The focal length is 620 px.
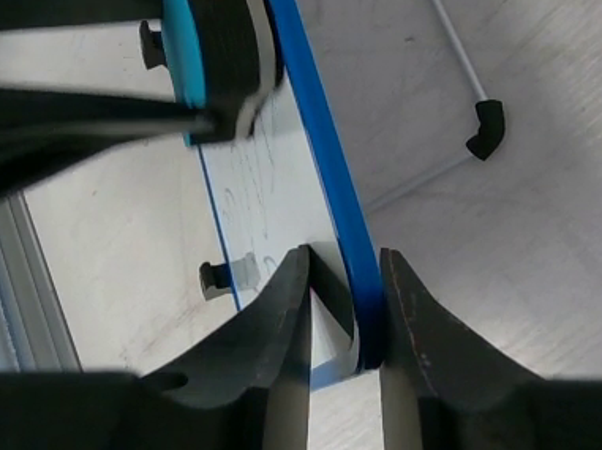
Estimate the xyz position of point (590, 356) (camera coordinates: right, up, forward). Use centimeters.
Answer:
(11.1, -5.0, 22.9)

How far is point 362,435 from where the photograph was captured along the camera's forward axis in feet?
0.968

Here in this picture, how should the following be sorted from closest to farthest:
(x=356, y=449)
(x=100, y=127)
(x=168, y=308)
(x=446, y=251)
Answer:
(x=100, y=127) < (x=446, y=251) < (x=356, y=449) < (x=168, y=308)

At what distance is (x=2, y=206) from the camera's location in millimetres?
524

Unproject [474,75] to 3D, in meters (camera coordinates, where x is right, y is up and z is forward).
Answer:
(0.076, 0.065, 0.259)

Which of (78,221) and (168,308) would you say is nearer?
(168,308)

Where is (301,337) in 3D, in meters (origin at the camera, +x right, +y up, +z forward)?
(0.000, -0.017, 0.093)

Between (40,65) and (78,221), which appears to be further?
(40,65)

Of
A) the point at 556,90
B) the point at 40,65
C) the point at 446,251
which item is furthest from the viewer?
the point at 40,65

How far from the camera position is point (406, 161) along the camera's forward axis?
282mm

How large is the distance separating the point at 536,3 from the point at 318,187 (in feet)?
0.580

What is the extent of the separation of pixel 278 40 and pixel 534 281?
16.5 centimetres

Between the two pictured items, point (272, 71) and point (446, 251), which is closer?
point (272, 71)

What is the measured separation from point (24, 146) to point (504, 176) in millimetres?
180

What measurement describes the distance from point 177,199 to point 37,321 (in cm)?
17.9

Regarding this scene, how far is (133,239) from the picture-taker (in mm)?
414

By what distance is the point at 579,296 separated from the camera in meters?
0.232

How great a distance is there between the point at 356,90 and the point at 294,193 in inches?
6.71

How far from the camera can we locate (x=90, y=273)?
17.49 inches

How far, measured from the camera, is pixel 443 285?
0.884 feet

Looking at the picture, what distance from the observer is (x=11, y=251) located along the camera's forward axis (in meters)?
0.512

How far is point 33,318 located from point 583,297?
1.327 ft

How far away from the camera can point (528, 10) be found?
24.6 cm
